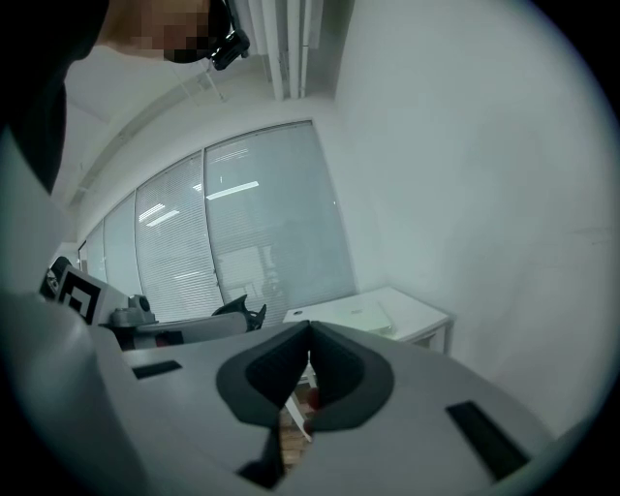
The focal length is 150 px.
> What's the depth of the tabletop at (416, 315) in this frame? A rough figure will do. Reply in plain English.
557 millimeters, roughly.
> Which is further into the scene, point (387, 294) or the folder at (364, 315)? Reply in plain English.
It's point (387, 294).
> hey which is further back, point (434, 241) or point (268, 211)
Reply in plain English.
Point (268, 211) is farther.
